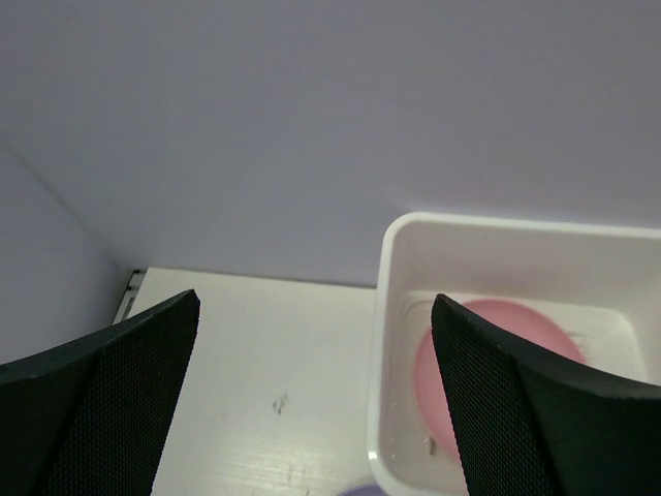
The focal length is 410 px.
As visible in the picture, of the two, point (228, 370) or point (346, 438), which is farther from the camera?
point (228, 370)

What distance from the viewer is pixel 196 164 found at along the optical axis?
42.6cm

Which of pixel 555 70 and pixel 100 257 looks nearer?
pixel 555 70

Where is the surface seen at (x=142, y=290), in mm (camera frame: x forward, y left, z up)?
(610, 283, -61)

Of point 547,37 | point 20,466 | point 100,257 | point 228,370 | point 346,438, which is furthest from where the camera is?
point 100,257

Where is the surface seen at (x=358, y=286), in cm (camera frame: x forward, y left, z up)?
(58.4, -4.3, -5.2)

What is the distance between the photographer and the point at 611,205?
392 millimetres

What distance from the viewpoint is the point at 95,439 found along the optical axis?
8.5 centimetres

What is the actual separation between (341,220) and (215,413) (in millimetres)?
288

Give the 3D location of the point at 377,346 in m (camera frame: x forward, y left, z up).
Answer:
(0.370, -0.044, -0.088)

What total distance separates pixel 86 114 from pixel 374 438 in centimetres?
39.9

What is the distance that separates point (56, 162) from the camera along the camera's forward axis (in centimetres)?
45.3

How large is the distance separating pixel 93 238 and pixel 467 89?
52.6 cm

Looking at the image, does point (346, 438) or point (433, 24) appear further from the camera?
point (346, 438)

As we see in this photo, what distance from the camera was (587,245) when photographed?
0.430m

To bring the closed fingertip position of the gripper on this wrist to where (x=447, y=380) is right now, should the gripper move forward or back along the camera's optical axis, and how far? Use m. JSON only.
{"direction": "back", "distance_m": 0.023}

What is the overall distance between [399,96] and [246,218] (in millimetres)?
244

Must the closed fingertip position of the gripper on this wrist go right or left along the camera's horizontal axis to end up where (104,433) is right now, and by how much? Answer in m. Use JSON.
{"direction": "left", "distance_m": 0.043}

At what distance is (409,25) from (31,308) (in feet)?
1.687

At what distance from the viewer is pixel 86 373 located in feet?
0.267

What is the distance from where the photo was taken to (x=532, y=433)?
0.074 metres

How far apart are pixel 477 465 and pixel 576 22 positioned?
28.9 centimetres

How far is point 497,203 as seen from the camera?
1.355ft

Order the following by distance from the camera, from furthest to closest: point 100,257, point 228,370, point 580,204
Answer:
point 100,257 > point 228,370 > point 580,204

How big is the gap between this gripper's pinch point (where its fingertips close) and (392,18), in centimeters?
22.4

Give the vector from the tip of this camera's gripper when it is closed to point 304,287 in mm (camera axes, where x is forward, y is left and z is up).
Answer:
(441, 30, -36)

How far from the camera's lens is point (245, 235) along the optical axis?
0.522 m
